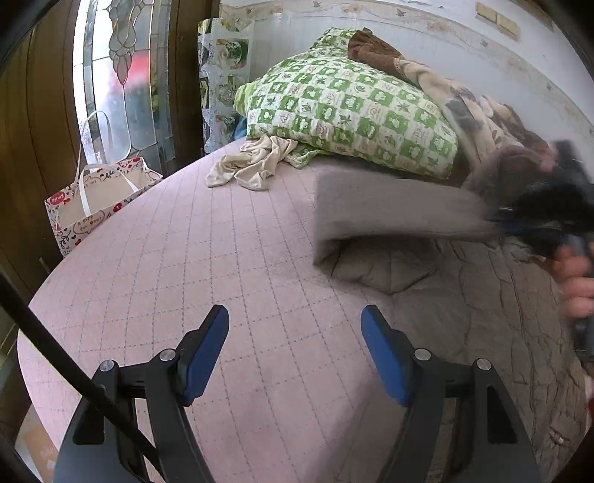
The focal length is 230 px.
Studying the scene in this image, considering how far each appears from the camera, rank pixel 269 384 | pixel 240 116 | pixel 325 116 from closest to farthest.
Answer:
pixel 269 384
pixel 325 116
pixel 240 116

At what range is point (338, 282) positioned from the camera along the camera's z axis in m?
0.277

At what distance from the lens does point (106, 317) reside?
191 millimetres

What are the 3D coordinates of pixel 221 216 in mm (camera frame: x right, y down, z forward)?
(-119, -51, 351)

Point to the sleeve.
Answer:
(390, 208)

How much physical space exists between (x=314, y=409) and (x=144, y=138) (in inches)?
34.82

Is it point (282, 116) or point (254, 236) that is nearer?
point (254, 236)

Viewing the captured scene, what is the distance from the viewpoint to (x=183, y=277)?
9.99 inches

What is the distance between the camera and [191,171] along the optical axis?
0.460 metres

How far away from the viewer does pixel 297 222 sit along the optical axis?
14.06 inches

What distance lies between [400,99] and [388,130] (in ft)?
0.262

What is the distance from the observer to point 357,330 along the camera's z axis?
0.229m

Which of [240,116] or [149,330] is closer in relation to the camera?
[149,330]

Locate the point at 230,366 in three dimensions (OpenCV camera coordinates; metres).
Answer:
(-0.060, 0.110, 0.186)

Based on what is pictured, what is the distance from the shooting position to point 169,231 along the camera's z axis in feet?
1.024

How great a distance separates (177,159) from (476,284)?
3.244ft

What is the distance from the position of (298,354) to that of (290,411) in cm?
5.8

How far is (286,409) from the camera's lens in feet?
0.532
